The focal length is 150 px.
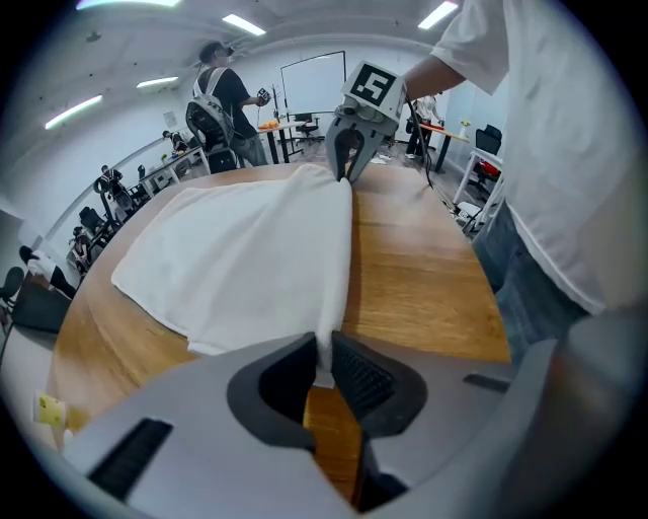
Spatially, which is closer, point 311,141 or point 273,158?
point 273,158

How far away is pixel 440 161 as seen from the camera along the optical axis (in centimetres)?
216.7

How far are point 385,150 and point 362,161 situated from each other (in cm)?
378.3

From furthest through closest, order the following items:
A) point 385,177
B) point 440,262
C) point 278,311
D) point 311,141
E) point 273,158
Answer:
1. point 311,141
2. point 273,158
3. point 385,177
4. point 440,262
5. point 278,311

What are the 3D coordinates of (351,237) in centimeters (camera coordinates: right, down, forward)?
(3.5, -2.6, 17.9)

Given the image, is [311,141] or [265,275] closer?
[265,275]

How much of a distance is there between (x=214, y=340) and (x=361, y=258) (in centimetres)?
16.9

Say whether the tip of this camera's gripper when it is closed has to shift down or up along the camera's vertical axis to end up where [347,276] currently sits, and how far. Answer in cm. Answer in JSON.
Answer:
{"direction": "up", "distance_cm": 3.7}

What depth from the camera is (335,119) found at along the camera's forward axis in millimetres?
208

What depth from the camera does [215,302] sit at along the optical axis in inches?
5.18

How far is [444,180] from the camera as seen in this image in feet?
6.653

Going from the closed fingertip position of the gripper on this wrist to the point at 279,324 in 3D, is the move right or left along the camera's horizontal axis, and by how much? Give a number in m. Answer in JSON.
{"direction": "left", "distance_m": 0.044}

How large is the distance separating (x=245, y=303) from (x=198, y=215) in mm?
208

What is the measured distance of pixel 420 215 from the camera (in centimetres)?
20.5

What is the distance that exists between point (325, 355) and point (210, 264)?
155mm

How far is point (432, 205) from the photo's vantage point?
0.223 metres

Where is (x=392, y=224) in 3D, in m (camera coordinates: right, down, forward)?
(0.095, -0.047, 0.193)

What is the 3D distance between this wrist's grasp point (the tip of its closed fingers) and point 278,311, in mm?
50

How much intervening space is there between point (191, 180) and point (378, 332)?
716 mm

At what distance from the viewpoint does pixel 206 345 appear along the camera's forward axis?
11.3cm

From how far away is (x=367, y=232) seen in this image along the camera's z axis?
185 mm

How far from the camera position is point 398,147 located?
314.7 cm

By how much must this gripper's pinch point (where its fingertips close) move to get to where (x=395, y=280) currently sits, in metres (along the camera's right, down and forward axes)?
(0.064, -0.033, 0.030)

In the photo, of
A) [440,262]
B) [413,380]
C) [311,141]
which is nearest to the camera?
[413,380]

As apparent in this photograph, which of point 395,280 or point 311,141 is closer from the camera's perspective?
point 395,280

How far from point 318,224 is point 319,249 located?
0.039 meters

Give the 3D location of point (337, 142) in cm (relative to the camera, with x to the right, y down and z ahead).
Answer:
(2.7, -20.7, 23.1)
